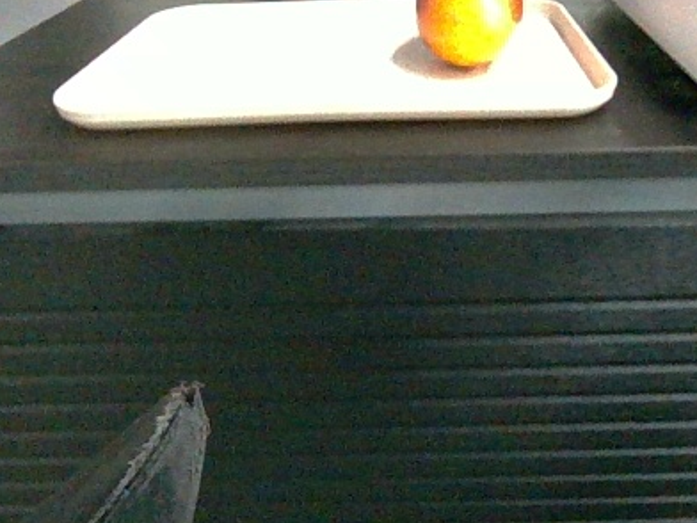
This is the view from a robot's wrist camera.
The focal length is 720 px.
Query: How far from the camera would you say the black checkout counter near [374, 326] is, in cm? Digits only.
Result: 37.9
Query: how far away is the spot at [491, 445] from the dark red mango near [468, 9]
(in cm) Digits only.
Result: 25.1
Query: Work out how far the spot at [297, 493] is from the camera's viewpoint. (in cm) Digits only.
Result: 44.3
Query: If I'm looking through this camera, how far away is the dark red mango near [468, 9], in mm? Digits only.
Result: 391
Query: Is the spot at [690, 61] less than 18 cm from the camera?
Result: no
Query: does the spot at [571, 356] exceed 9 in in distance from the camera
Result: yes
